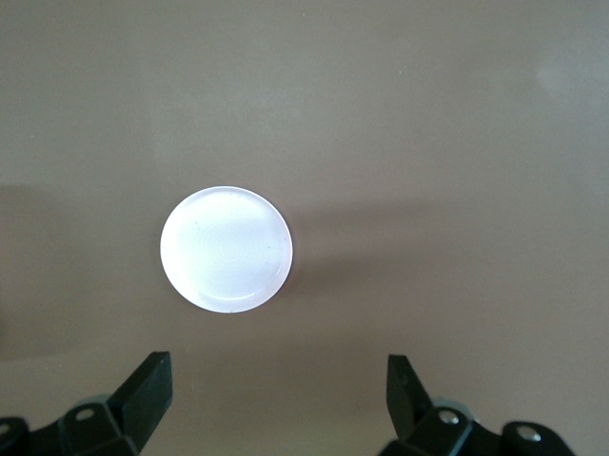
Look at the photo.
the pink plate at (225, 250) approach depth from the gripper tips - 37cm
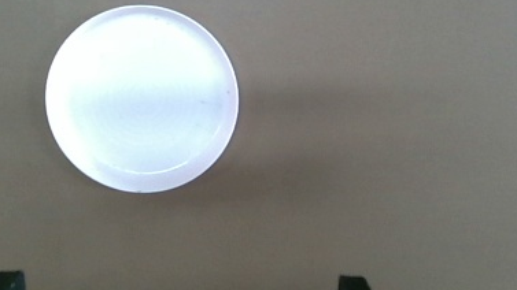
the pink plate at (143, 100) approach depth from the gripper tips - 37cm
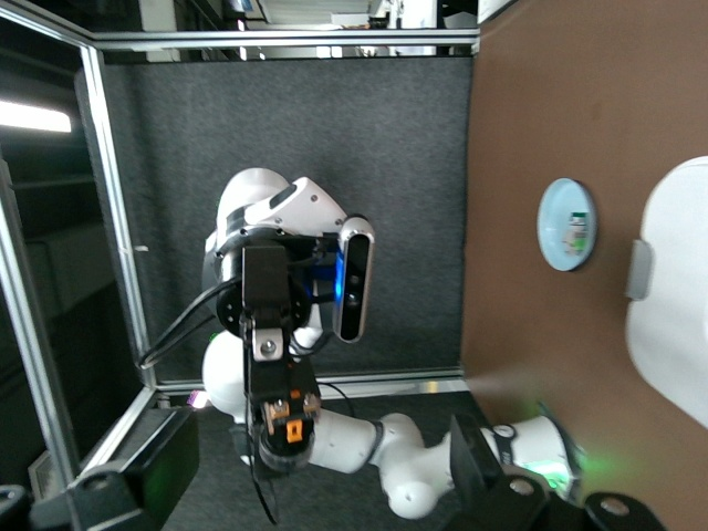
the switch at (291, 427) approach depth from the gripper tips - 9cm
